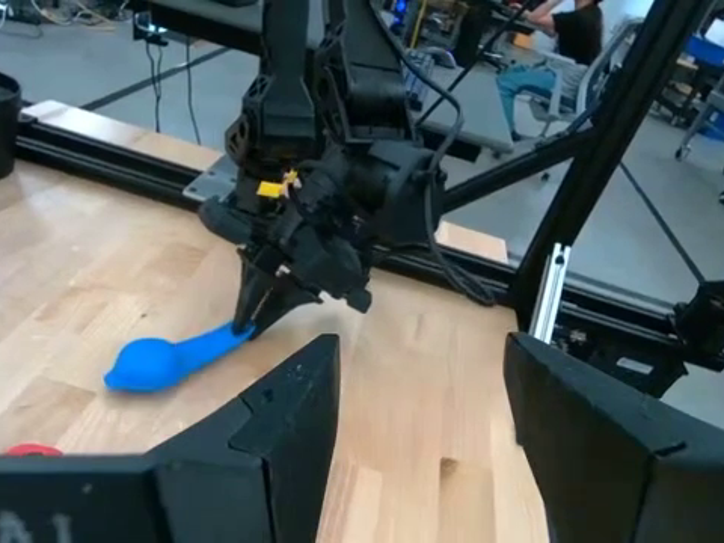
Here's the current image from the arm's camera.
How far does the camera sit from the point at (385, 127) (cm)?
41.7 centimetres.
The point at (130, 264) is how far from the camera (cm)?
Close to 51.2 centimetres.
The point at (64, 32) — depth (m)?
I'd say 3.564 metres.
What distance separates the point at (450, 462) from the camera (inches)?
That's 16.1 inches.
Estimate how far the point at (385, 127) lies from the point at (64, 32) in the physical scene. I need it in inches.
roughly 163.4 inches
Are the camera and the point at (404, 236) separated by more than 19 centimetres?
yes
